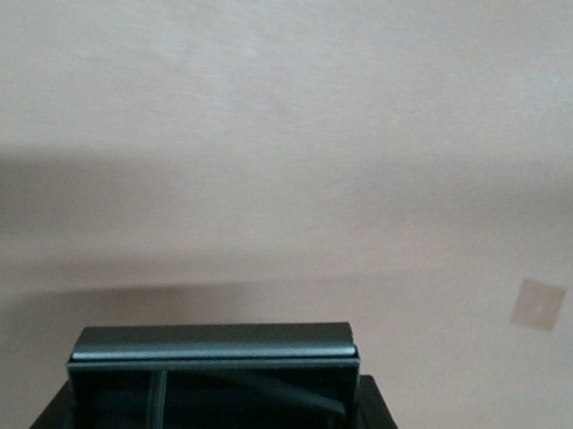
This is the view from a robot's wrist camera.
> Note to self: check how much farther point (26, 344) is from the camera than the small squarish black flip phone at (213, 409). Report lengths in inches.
2.1 inches
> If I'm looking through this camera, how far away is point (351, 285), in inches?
9.3 inches
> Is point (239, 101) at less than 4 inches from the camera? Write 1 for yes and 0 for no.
0
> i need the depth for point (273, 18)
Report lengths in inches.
7.9 inches
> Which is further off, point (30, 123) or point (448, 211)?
point (448, 211)
